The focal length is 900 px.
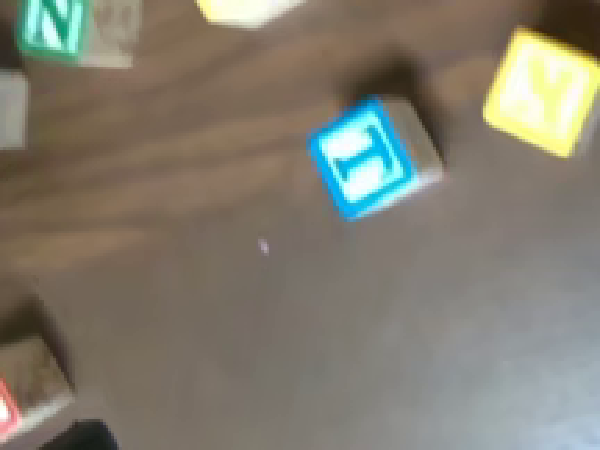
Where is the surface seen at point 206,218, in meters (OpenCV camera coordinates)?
(-0.034, -0.003, 0.367)

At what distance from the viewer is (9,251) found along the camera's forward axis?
0.413m

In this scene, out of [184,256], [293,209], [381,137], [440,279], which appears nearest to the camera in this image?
[381,137]

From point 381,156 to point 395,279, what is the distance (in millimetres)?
56

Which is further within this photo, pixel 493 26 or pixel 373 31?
pixel 373 31

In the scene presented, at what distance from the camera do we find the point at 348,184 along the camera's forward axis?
30.4 cm

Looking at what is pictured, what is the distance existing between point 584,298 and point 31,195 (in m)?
0.233

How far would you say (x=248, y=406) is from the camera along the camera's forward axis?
1.209 ft

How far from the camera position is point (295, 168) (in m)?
0.346

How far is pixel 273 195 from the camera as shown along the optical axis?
35.2 cm

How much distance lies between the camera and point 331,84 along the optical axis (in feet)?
1.101

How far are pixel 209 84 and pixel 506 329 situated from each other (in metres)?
0.147

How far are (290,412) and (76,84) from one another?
15.8cm

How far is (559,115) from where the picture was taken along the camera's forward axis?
0.268m

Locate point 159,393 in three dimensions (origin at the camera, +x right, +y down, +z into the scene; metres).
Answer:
(-0.053, 0.066, 0.387)

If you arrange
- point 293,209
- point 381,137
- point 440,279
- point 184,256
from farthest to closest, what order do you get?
point 184,256 → point 293,209 → point 440,279 → point 381,137

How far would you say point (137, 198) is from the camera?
0.380 m

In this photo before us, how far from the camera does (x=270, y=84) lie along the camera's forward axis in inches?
13.67

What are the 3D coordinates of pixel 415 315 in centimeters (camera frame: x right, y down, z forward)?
(4.3, 3.3, 33.1)

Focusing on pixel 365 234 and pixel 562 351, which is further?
pixel 365 234

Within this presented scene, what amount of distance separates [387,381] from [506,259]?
0.216 ft

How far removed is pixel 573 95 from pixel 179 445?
8.55 inches
